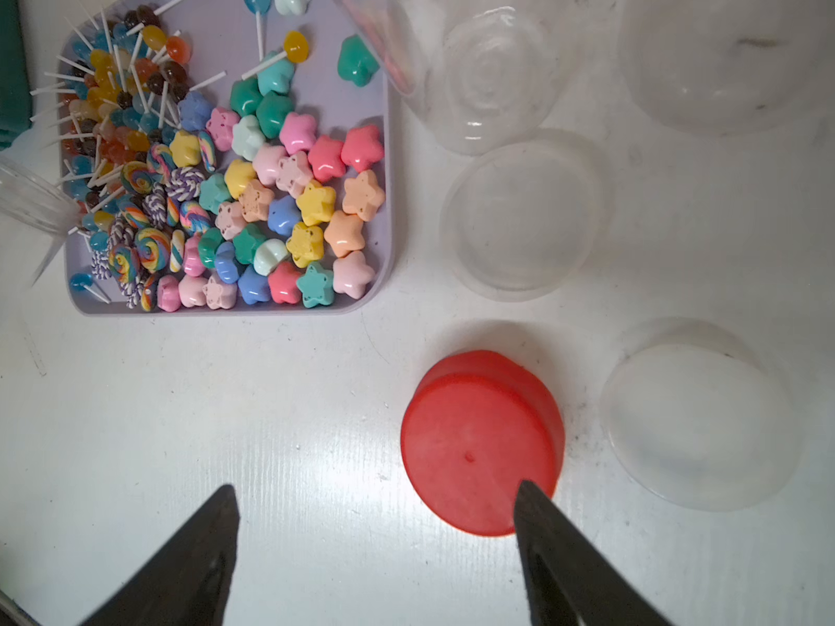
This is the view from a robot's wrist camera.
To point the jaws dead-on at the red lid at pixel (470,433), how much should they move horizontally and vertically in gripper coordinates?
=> Right 4.2 centimetres, then down 2.2 centimetres.
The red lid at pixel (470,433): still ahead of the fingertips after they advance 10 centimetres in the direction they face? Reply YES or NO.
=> NO.
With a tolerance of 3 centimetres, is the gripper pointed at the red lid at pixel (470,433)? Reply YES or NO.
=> NO.
